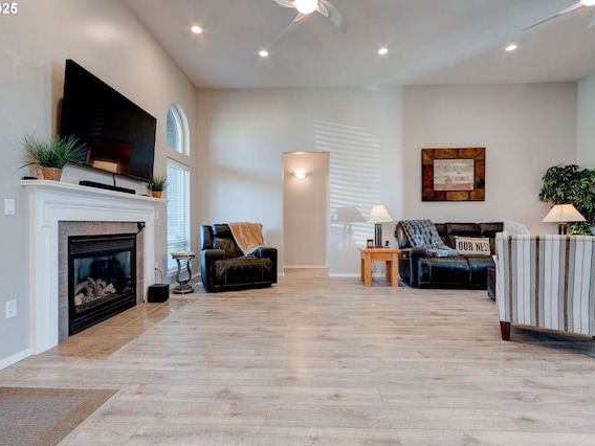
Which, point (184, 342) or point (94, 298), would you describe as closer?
point (184, 342)

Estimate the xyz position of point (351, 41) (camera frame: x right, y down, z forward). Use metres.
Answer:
(0.71, -2.38, 3.90)

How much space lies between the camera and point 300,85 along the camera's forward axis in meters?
5.27

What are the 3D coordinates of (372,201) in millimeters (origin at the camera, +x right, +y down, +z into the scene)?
(1353, -387, 5354)

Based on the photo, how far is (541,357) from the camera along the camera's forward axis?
2058 millimetres

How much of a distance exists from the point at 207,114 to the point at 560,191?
6151 mm

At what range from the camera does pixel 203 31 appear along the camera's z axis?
3.75 m

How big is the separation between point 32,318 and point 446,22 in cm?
493

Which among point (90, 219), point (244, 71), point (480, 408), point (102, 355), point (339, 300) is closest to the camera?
point (480, 408)

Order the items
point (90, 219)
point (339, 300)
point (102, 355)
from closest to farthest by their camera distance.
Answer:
point (102, 355)
point (90, 219)
point (339, 300)

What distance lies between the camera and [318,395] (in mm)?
1627

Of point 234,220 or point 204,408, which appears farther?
point 234,220

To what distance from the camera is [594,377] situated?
70.1 inches

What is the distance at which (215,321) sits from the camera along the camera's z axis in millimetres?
2884

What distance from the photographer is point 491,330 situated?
2.58m

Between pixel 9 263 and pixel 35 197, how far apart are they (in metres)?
0.47

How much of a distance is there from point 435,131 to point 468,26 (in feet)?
6.19

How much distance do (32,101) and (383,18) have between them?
137 inches

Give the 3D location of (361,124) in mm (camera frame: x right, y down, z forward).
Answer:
(1164, -1780, 5359)

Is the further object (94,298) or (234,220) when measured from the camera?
(234,220)

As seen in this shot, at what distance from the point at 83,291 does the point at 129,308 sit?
2.14ft

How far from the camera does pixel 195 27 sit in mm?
3665

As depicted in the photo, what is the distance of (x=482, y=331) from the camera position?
2.56 meters
